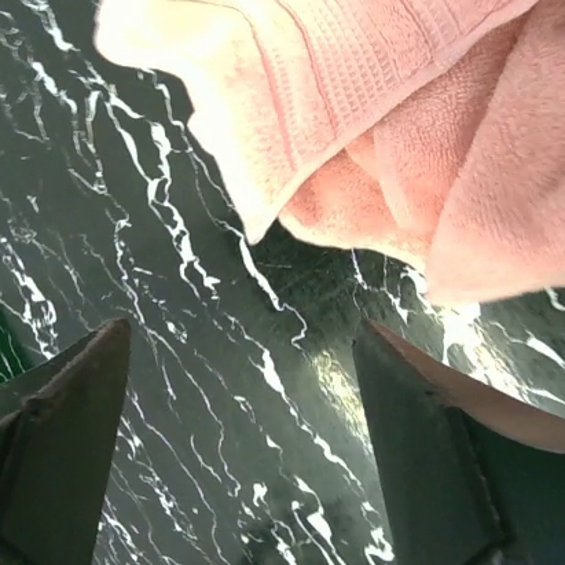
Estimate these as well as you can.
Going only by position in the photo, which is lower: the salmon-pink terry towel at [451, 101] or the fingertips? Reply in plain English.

The fingertips are lower in the photo.

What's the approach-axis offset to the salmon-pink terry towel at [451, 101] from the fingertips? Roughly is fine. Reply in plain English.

The approach-axis offset between the TCP and the salmon-pink terry towel at [451, 101] is 6 cm.

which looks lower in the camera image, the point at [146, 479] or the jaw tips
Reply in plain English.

The point at [146, 479] is lower in the camera image.

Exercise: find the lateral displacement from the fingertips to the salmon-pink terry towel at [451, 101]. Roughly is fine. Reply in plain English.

The sideways correction needed to align the end effector with the salmon-pink terry towel at [451, 101] is 6 cm to the right.

